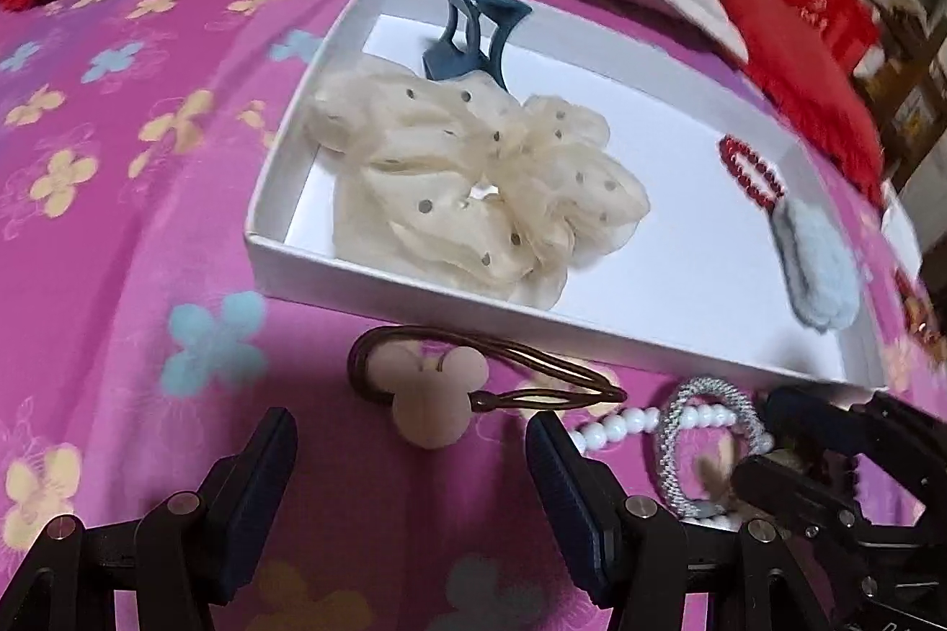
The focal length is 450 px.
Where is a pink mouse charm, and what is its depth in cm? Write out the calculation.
Pixel: (429, 405)
Edge pixels: (421, 447), (429, 356)
Apparent size = √((429 − 421)² + (447 − 356)²) = 91 px
Real size ≈ 2.8 cm
Depth = focal length × real size / apparent size = 450 × 2.8 / 91 = 13.8 cm
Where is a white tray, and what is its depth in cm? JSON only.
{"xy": [693, 298], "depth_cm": 17.2}
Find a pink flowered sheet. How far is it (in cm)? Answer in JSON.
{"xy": [56, 330], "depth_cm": 12.1}
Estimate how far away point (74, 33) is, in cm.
19.5
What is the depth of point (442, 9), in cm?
22.2
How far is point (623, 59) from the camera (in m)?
0.228
